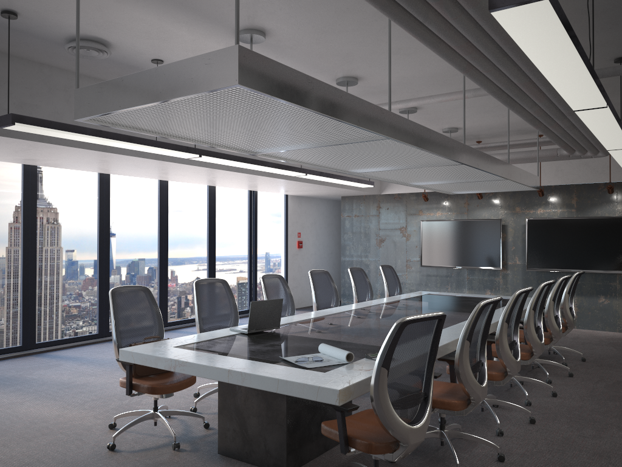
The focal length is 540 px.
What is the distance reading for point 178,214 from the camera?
9.51 m

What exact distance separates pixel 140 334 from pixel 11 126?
6.40 feet

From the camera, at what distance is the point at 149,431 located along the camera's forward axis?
4367mm

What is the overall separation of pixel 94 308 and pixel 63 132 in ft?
14.0

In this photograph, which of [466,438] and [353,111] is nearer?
[353,111]

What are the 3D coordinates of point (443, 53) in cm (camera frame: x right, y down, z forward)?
(89, -120, 361)

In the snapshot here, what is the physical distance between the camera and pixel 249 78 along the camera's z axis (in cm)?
264

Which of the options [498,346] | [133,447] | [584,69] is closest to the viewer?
[584,69]

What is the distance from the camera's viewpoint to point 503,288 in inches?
400

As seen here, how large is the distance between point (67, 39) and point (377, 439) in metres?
4.28

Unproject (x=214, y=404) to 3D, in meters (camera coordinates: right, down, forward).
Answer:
(-0.91, 1.61, 5.10)

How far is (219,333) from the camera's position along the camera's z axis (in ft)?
15.1

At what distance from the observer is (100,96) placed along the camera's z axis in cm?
320

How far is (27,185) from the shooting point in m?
7.30

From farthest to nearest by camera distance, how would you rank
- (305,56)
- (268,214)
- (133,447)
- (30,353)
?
(268,214) → (30,353) → (305,56) → (133,447)

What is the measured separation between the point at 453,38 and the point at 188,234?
7.17 m

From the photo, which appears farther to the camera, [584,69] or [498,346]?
[498,346]

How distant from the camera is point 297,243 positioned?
12275 mm

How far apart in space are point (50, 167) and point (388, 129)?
563cm

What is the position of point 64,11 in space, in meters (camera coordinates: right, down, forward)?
(-1.95, -1.75, 4.26)

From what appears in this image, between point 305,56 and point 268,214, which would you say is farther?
point 268,214

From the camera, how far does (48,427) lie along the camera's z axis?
4.45 meters

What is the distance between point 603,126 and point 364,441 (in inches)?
123
